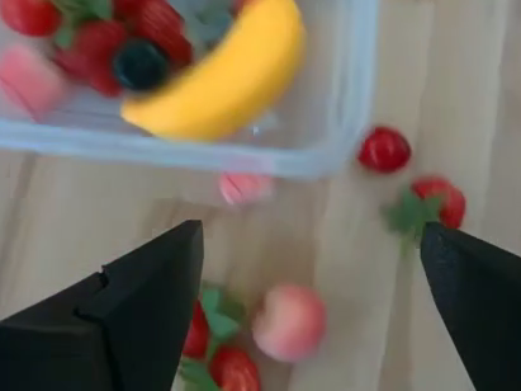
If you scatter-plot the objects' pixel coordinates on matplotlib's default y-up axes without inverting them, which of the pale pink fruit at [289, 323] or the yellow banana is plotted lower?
The yellow banana.
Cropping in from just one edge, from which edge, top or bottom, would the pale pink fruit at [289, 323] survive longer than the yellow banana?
Top.
